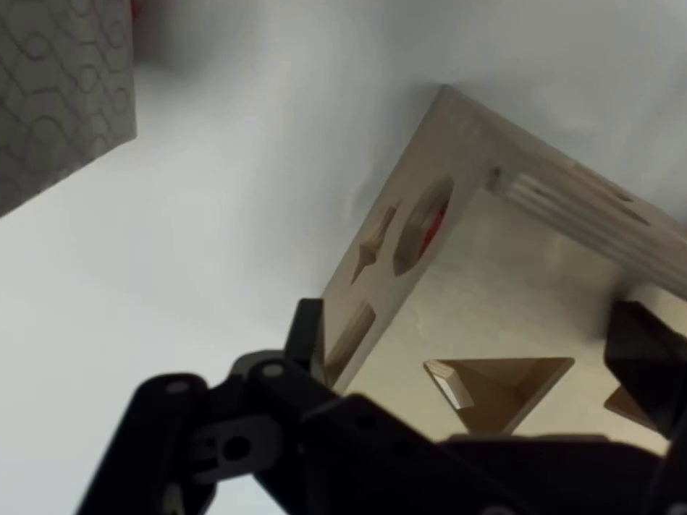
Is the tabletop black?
No, it's white.
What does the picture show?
A black robot gripper is at a wooden shape-sorting box with cut-out holes on a white surface, with a grey patterned object nearby.
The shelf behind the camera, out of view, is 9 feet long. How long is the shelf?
The shelf is 9 feet long.
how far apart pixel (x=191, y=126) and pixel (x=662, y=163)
~0.248 m
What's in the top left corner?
It's a grey object with a pattern of lines and circles, possibly a box.
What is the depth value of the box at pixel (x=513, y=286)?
~0.162 m
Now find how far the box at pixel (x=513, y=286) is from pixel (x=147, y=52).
~0.201 m
